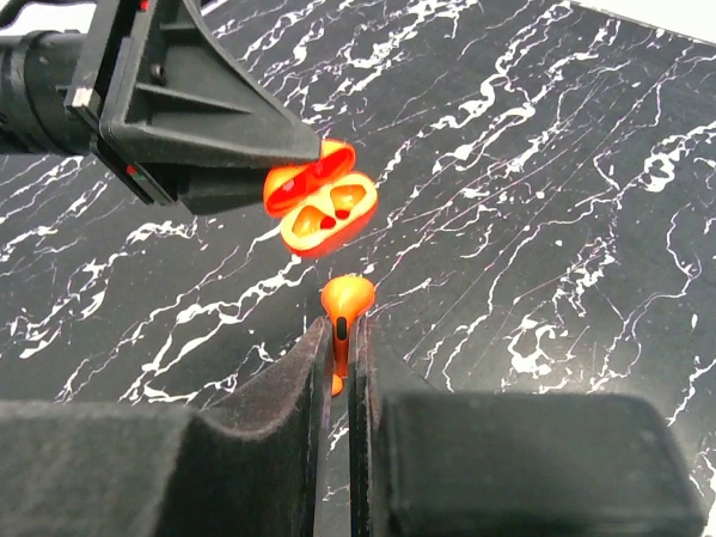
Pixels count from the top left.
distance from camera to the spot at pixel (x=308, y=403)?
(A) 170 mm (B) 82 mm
B
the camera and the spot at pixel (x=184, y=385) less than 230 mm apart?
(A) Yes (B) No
B
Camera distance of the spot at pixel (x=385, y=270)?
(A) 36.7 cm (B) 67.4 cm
A
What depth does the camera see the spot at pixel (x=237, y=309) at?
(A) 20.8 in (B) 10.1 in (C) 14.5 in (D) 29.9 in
C
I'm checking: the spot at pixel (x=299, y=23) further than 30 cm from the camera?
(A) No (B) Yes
B
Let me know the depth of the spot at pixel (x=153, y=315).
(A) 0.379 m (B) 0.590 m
A
